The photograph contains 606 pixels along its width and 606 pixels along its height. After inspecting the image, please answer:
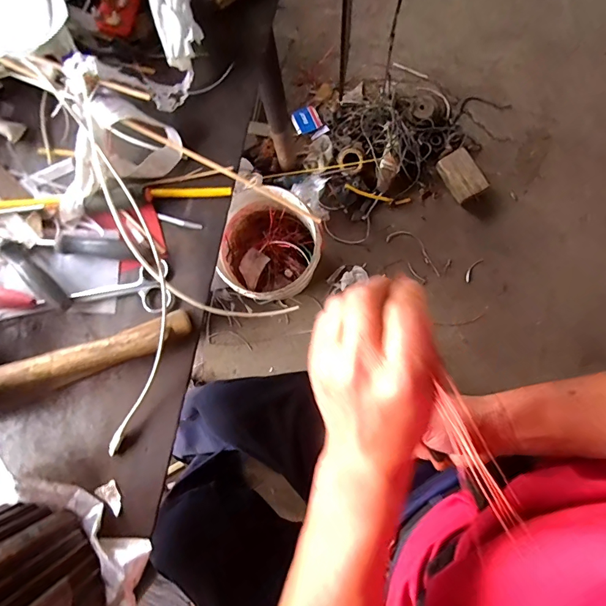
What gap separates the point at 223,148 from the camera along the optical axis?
1.465ft

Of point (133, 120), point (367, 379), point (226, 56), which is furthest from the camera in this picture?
point (226, 56)

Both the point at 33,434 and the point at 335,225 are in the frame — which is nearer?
the point at 33,434

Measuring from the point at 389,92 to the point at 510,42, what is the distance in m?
0.366

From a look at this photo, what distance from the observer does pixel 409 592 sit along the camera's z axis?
347 millimetres

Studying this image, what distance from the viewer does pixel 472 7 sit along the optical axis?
1.083 meters

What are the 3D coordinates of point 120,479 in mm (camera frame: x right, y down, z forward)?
(-188, 182, 410)

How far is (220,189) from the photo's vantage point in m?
0.440

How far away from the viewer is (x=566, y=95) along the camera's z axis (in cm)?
110.2

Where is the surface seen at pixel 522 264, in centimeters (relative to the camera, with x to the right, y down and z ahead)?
(56.0, -9.8, 101.8)

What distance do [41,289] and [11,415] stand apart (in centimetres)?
14.1

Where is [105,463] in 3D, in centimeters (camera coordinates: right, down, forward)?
(-20.5, 16.6, 41.3)

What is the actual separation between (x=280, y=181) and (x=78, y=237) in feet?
2.414

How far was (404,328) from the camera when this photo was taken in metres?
0.227

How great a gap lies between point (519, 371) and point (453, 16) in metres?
0.973

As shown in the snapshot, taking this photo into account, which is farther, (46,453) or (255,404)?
(255,404)

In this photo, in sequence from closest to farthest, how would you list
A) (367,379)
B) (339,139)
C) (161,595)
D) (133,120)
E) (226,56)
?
(367,379) < (133,120) < (226,56) < (161,595) < (339,139)

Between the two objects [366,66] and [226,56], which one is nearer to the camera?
[226,56]

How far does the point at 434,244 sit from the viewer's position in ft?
3.459

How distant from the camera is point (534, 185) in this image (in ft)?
3.405

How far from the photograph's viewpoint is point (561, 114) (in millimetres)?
1101

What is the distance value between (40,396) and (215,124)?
355 millimetres

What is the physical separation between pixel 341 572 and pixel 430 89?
1190mm
